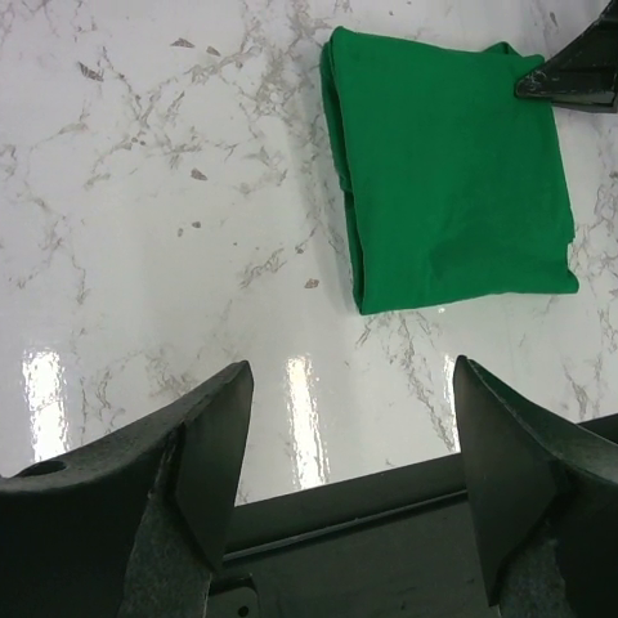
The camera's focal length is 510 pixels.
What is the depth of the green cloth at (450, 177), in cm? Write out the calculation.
Actual size ≈ 19.9 cm
Edges: (434, 46), (466, 298)
Size in pixels = sqrt((466 - 434)^2 + (298 - 46)^2) = 254 px
Distance = focal length * actual size / size in pixels = 510 * 19.9 / 254 = 40.0 cm
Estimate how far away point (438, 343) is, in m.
0.39
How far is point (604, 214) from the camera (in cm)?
48.4
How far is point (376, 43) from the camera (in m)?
0.36
